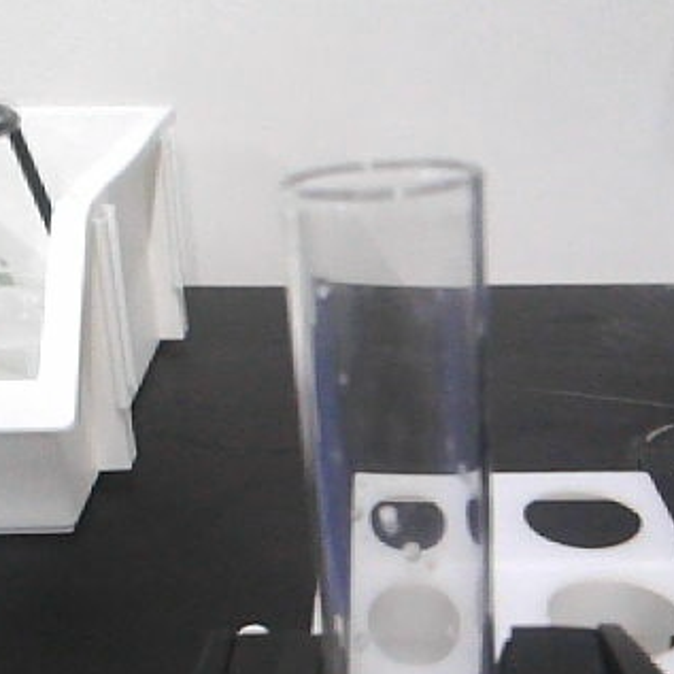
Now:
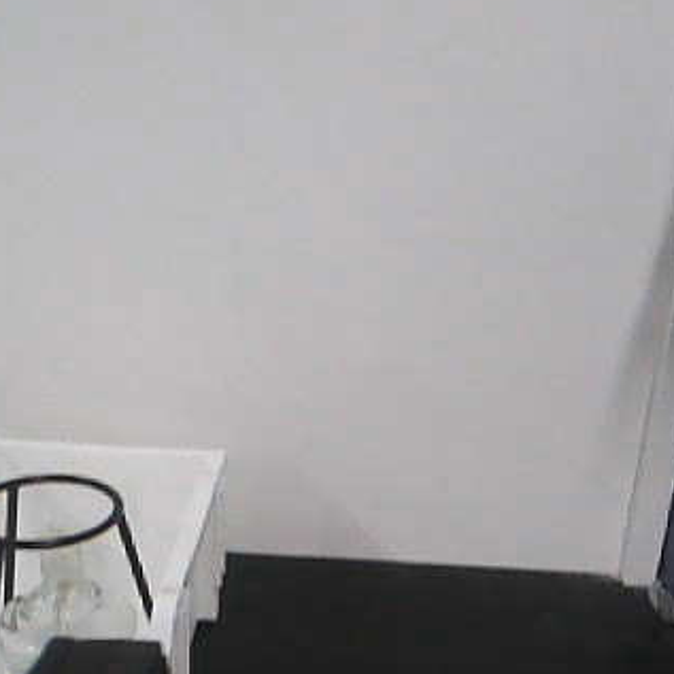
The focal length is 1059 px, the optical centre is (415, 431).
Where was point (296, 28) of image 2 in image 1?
out of view
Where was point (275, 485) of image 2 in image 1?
[250, 189]
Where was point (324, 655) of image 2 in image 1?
hidden
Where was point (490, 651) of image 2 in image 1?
[543, 356]
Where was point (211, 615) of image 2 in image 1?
[177, 333]
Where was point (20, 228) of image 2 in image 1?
out of view
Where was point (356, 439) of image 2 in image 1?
[349, 113]
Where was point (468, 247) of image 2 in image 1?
out of view
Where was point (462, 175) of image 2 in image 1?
out of view
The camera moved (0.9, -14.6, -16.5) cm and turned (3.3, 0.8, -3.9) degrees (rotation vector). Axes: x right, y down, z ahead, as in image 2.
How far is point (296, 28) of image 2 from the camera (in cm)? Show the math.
Same point in image 1: out of view, so can't triangulate
Depth ≈ 63.7 cm
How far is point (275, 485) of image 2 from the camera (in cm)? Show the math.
Same point in image 1: (250, 189)
Lens distortion: small
With the camera's turn undone = (250, 189) rotated by (-3.3, -0.8, 3.9) degrees = (251, 241)
Disparity in y = 241 - 485 = -244 px
Pixels from centre = 241 - 431 = -190 px
Depth = (focal length · move down - pixels from centre · move ahead) / disparity = (1059 · (-14.6) - (-190) · (-16.5)) / (-244) = (-15461.4 - 3135) / (-244) = -18596.4 / (-244) = 76.2 cm
